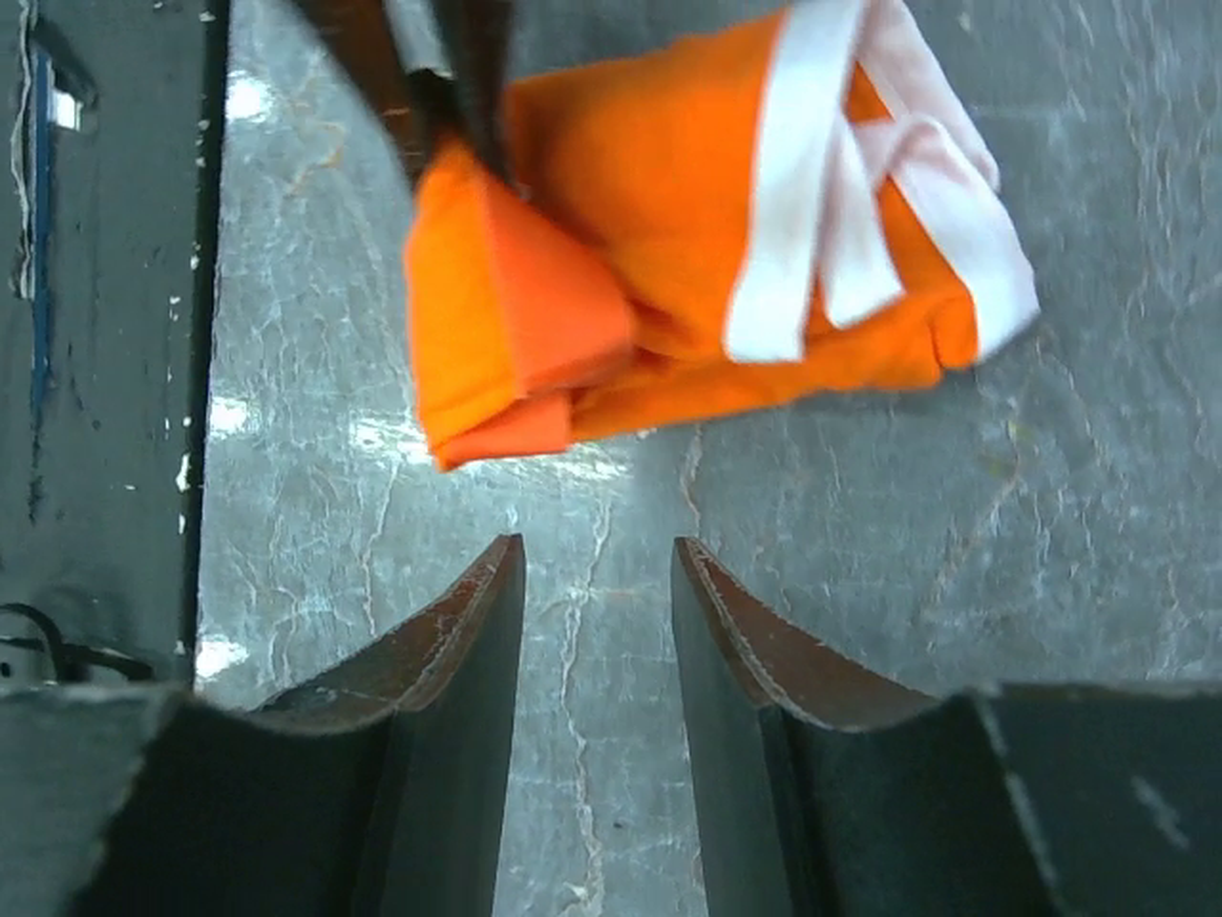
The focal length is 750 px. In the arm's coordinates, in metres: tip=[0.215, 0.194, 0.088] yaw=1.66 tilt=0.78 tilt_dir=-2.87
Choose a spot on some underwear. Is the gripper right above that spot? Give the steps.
Underwear: at (749, 218)
Where the gripper would land: (645, 503)
Error right in the image ≈ 0.029 m
Error up in the image ≈ 0.075 m
Image right, in the arm's axes = (cos(yaw), sin(yaw)) = (cos(1.66), sin(1.66)) = (-0.089, 0.996)
Image up, in the arm's axes = (-sin(yaw), cos(yaw)) = (-0.996, -0.089)
Move = error right × image right + error up × image up = 0.029 × (-0.089, 0.996) + 0.075 × (-0.996, -0.089) = (-0.077, 0.022) m
Goal = tip + move = (0.215, 0.194) + (-0.077, 0.022) = (0.138, 0.216) m
Length of the move = √((-0.077)² + 0.022²) = 0.080 m
Lined up (within 0.02 m)? 0.080 ≥ 0.02, so no
